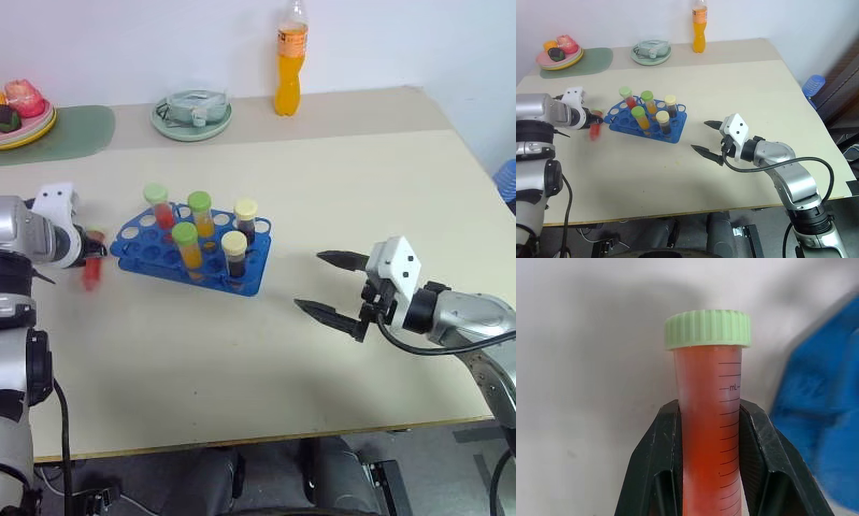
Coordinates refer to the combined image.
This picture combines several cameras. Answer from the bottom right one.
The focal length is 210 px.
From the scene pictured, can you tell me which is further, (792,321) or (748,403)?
(792,321)

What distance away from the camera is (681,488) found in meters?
0.067

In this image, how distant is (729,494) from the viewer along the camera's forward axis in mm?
85

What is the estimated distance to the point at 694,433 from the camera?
0.261 feet

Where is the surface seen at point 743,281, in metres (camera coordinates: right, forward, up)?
(0.031, 0.115, 0.058)

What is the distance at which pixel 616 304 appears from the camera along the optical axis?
0.353 ft

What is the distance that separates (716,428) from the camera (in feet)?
0.253

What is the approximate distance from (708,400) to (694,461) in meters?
0.025

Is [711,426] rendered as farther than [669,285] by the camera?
No

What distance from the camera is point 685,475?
0.286ft

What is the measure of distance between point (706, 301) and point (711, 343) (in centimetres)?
5.2

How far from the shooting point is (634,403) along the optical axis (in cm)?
10.8

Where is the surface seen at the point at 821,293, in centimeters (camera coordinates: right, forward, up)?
(7.4, 11.5, 5.2)

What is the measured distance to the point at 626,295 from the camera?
0.353 ft

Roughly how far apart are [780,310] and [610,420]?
0.363ft

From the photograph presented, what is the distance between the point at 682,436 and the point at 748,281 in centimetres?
9.1
